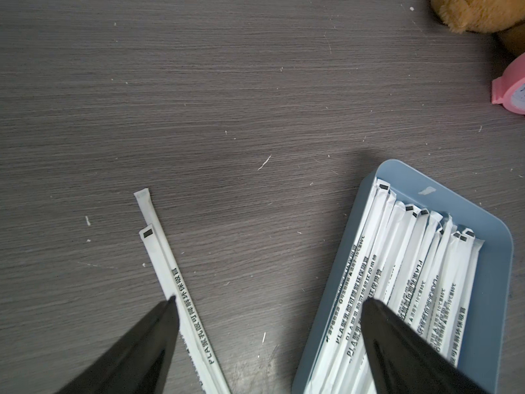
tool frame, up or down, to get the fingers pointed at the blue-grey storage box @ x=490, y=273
down
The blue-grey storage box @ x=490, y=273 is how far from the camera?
256 millimeters
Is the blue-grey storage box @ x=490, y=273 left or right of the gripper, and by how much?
right 264 millimeters
